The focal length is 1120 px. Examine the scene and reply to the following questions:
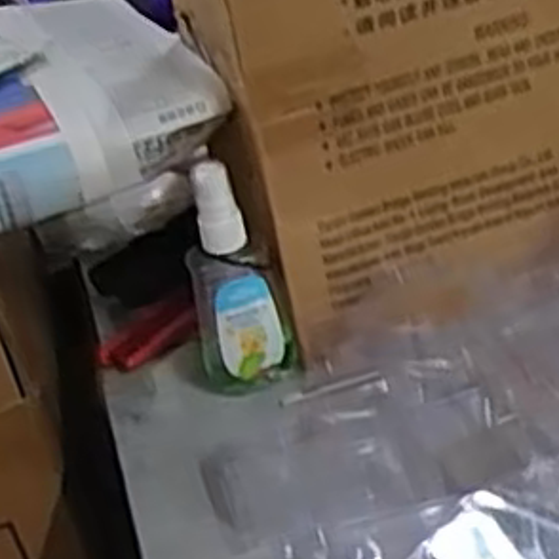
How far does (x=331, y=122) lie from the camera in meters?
0.58

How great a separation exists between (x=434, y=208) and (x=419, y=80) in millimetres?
77

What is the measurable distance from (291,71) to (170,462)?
0.710ft

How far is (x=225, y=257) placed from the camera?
1.930ft

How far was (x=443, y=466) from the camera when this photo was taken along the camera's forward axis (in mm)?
580

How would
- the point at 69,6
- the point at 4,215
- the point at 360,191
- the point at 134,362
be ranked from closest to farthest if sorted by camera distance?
the point at 4,215, the point at 360,191, the point at 134,362, the point at 69,6

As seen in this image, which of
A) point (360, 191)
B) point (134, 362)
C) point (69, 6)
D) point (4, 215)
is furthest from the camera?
point (69, 6)

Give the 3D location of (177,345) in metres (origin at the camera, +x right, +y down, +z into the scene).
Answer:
(-0.062, 0.040, 0.683)

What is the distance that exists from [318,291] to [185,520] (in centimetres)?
15.3

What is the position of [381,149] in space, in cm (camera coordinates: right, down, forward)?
(5.4, -6.8, 59.5)

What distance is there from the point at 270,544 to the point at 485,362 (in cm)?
15.3

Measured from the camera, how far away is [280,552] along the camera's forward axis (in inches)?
20.58

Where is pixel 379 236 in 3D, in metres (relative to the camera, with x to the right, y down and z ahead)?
(0.055, -0.023, 0.621)

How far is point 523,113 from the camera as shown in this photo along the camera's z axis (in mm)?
611

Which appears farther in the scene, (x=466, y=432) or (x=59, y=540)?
(x=59, y=540)

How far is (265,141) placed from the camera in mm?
575

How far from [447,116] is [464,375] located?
0.14m

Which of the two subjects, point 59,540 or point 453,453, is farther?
point 59,540

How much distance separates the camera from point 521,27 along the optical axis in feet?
1.93

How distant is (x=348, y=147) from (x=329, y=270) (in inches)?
2.89

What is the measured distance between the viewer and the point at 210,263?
0.59 metres

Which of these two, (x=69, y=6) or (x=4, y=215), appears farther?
(x=69, y=6)

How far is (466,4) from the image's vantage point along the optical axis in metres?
0.57
